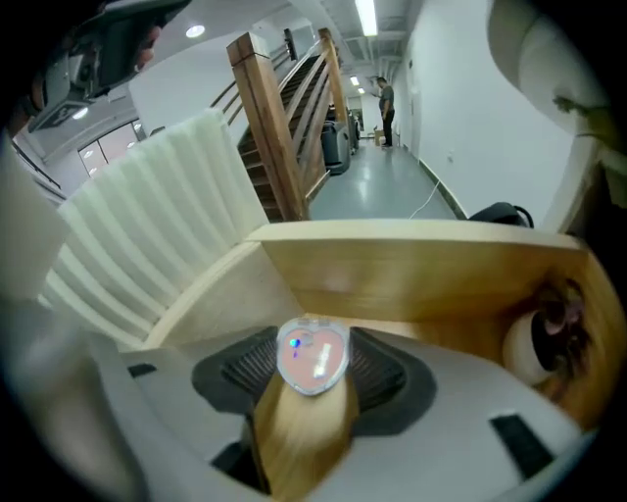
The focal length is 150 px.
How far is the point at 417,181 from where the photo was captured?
142.5cm

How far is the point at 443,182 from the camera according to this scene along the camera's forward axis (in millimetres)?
1123

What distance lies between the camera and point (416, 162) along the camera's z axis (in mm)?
1952

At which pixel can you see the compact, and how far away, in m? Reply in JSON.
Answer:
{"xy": [313, 353], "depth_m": 0.094}

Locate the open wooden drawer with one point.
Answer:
(411, 279)

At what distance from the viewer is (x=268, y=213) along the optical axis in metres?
1.300

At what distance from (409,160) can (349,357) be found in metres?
3.063

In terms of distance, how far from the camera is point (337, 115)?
5.926ft

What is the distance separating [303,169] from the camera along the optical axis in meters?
1.235

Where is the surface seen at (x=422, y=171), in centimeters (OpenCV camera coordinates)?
(152.2, -114.6, 165.6)

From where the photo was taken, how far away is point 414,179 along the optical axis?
147.1cm

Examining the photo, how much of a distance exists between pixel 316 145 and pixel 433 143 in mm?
1411

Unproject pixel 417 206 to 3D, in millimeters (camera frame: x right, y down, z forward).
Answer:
(899, -402, 1107)

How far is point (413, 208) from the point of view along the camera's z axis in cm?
109.6

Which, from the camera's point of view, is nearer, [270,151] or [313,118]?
[270,151]

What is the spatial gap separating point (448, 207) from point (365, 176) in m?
1.048

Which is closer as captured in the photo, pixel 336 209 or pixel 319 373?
pixel 319 373

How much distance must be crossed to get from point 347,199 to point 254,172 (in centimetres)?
108.4

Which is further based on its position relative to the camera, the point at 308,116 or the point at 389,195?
the point at 389,195
